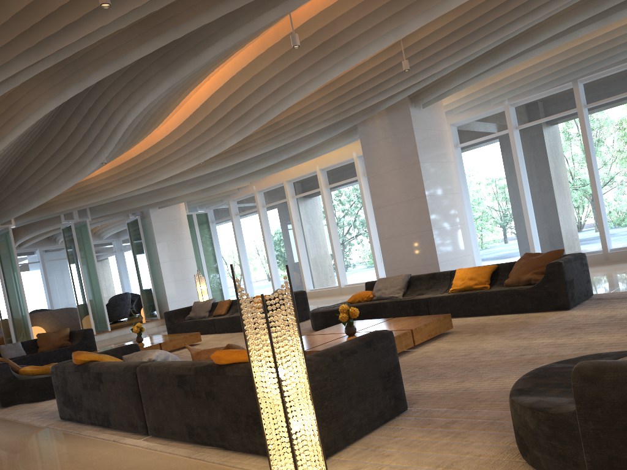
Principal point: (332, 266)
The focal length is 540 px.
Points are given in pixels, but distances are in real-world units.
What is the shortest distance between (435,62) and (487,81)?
10.8ft

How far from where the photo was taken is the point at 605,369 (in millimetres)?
1905

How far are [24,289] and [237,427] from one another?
2052 cm

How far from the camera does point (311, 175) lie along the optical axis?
15.4 m

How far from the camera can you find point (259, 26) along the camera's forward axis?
5398mm

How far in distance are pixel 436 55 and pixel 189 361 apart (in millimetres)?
5937

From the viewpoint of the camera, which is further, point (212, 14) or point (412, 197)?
point (412, 197)

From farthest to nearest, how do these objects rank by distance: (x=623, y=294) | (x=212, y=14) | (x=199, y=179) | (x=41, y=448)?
(x=199, y=179) > (x=623, y=294) > (x=212, y=14) > (x=41, y=448)

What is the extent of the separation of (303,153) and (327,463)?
10695 millimetres

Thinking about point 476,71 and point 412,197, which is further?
point 412,197

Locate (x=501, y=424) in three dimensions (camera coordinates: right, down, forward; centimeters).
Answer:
(97, 91, 311)

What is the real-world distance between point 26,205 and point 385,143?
8.45 metres

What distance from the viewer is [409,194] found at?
10.1 m

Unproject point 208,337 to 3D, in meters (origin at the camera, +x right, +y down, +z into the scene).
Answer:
(-2.41, 1.39, 10.58)

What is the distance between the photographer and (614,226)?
1033 cm

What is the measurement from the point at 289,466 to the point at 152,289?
15.1 m

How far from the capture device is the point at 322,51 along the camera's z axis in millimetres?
6970

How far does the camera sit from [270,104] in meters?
8.41

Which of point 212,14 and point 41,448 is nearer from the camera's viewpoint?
point 41,448

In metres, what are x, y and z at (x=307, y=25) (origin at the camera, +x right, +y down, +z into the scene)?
(-0.30, -2.95, 6.64)

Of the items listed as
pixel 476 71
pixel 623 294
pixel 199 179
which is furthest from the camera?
pixel 199 179

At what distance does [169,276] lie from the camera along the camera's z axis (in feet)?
54.5

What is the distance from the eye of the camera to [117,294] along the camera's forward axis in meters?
22.4
